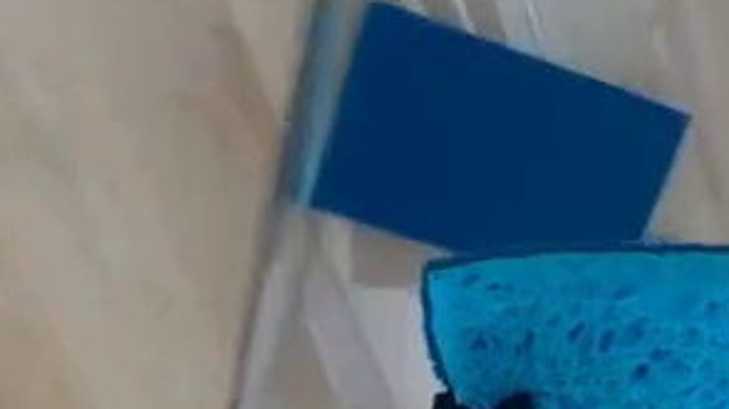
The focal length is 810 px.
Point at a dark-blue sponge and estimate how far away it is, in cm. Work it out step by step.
Position in the image: (497, 140)
Edge pixels: (339, 101), (655, 206)
Size in pixels = √((655 - 339)² + (206 - 101)²) = 333 px
True size ≈ 10.3 cm
Distance = focal length · true size / size in pixels = 810 · 10.3 / 333 = 25.1 cm
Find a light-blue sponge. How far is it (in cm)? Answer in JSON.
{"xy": [680, 390], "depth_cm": 10.7}
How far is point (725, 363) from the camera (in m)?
0.11
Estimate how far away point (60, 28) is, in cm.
23.5
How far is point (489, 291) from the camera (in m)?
0.10
